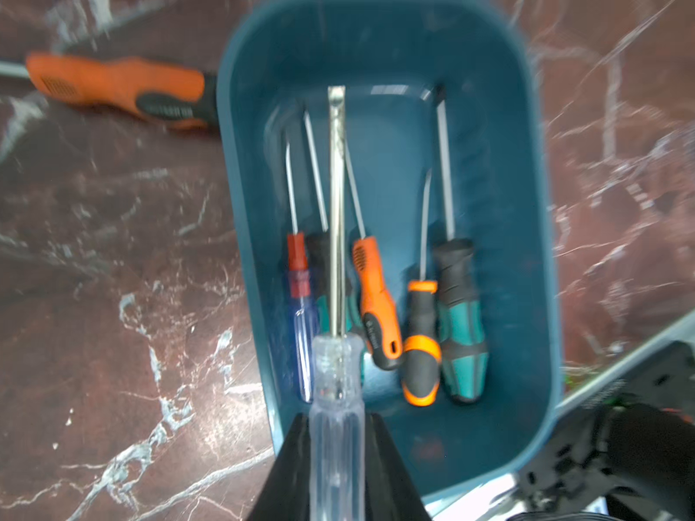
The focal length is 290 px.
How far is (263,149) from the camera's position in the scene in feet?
0.592

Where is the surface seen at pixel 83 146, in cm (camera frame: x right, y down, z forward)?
(-15.9, -6.4, 16.7)

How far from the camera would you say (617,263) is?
0.267m

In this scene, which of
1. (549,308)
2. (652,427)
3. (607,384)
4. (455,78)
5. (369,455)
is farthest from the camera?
(607,384)

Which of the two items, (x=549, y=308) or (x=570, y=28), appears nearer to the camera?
(x=549, y=308)

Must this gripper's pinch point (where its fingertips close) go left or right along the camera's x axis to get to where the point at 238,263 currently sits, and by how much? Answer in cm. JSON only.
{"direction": "left", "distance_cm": 6.9}

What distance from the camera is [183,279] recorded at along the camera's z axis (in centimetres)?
18.5

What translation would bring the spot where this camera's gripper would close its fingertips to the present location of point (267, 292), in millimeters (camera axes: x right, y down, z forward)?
(-37, -35, 53)

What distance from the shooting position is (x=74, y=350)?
17.2 centimetres

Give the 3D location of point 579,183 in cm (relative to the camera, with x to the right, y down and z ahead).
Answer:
(19.5, -6.1, 25.3)

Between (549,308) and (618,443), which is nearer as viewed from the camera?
(549,308)

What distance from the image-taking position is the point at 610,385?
27.0 cm

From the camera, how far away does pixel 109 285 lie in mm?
175

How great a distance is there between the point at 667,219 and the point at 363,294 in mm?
297

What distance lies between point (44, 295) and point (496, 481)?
345mm

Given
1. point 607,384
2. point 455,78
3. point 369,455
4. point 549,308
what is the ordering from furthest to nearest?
point 607,384
point 455,78
point 549,308
point 369,455

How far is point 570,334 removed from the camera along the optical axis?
259 mm

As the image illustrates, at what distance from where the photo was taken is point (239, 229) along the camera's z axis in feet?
0.426

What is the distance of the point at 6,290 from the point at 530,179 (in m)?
0.312

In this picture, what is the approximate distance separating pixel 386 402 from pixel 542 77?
0.882 ft

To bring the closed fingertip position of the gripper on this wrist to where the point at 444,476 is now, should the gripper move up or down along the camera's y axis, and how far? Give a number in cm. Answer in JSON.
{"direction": "down", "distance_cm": 6.4}

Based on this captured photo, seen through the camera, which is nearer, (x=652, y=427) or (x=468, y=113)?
(x=468, y=113)

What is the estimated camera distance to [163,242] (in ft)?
0.593

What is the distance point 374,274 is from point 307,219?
5.7 cm

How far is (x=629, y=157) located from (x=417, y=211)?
206 mm

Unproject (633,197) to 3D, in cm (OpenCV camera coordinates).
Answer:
(25.2, -5.2, 26.8)

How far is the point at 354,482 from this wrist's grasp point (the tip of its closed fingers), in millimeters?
16
